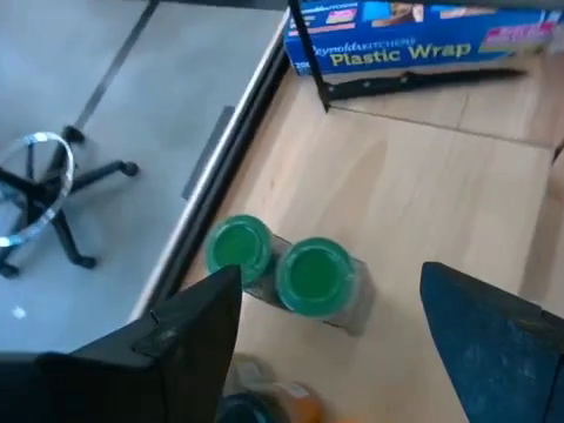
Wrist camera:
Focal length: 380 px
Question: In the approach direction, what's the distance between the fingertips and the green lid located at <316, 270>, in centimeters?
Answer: around 8.9 cm

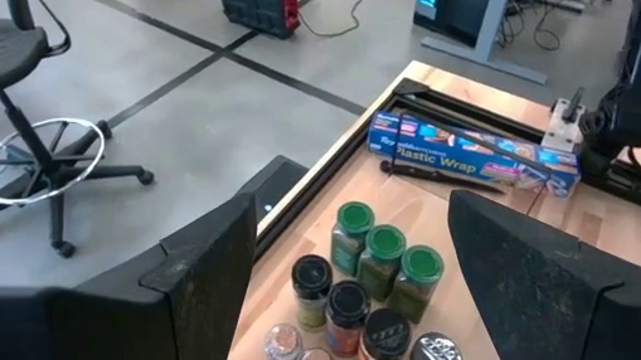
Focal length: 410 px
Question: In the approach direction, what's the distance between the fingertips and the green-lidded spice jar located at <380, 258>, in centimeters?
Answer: around 27.6 cm

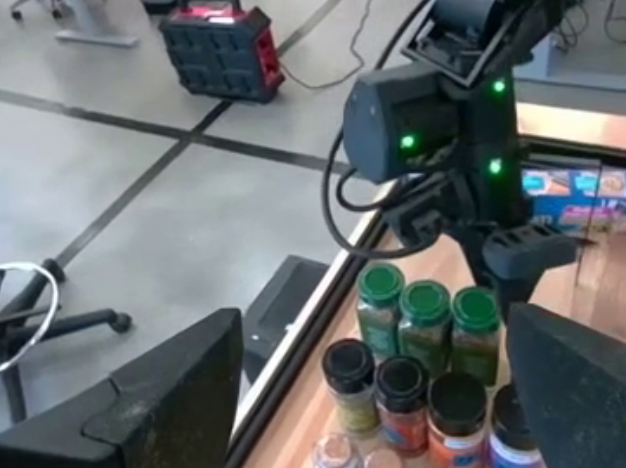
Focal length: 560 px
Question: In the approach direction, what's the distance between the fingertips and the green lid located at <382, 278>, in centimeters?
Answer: around 37.7 cm

